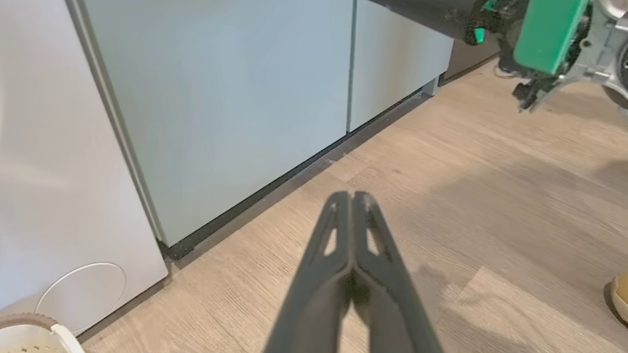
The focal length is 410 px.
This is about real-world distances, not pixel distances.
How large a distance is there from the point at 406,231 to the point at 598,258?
34.9 centimetres

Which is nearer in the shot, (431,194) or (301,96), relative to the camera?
(301,96)

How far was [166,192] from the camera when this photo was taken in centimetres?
56.5

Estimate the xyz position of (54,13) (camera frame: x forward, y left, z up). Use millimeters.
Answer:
(363, 227, 142)

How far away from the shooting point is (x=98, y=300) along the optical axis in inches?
22.81

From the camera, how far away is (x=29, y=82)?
1.244 feet

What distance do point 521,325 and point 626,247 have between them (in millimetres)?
302

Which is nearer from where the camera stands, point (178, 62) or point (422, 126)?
point (178, 62)

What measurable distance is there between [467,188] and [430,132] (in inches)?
7.90

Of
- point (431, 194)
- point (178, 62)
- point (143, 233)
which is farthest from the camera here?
point (431, 194)

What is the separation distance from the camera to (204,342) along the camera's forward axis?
0.605 meters

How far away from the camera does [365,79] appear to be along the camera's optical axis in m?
0.777

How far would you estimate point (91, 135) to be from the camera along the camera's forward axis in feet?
1.467

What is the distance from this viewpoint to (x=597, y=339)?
0.589m

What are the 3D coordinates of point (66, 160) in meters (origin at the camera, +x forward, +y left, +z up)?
(0.443, 0.255, 0.017)

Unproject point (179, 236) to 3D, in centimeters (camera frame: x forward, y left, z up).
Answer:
(62.2, 19.4, -8.6)

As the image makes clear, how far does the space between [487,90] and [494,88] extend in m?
0.027

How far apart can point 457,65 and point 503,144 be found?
0.282 meters

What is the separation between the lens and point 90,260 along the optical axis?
1.746 feet

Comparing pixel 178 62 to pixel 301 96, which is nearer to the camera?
pixel 178 62

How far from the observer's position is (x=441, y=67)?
3.285 ft

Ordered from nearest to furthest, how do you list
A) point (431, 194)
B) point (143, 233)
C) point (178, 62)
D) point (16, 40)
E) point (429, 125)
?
point (16, 40), point (178, 62), point (143, 233), point (431, 194), point (429, 125)

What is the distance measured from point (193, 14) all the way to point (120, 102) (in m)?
0.125
